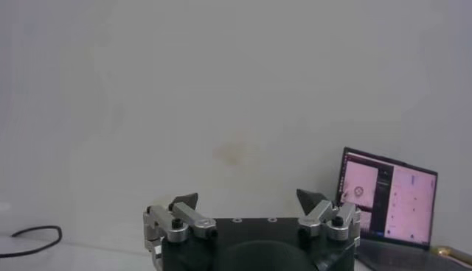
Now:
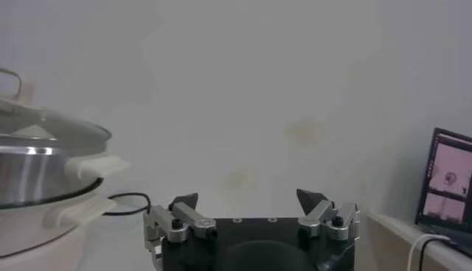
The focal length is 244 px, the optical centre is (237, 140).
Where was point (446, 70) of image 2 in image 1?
[355, 94]
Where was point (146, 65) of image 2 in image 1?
[62, 88]
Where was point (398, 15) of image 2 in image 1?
[312, 45]
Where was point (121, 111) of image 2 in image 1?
[33, 137]
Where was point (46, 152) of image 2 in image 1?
out of view
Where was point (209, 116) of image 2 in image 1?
[132, 140]
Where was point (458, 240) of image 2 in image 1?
[361, 249]
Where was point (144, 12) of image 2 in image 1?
[60, 33]
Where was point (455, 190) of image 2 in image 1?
[362, 202]
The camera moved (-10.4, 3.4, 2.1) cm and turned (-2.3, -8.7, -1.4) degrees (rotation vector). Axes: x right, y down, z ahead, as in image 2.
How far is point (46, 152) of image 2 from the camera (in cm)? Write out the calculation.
In image 1: out of view, so can't triangulate
Depth by eye: about 26.4 cm
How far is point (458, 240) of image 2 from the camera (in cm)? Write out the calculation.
In image 1: (361, 249)
Lens distortion: small
Corrected for the turn = (361, 249) rotated by (2.3, 8.7, 1.4) degrees = (406, 251)
Parallax in x = 406 - 458 = -52 px
Pixels from centre = 406 - 237 = 169 px
Depth = (focal length * move right - pixels from centre * move ahead) / parallax = (244 * (-10.4) - 169 * 2.1) / (-52) = (-2537.6 - 354.9) / (-52) = -2892.5 / (-52) = 55.6 cm
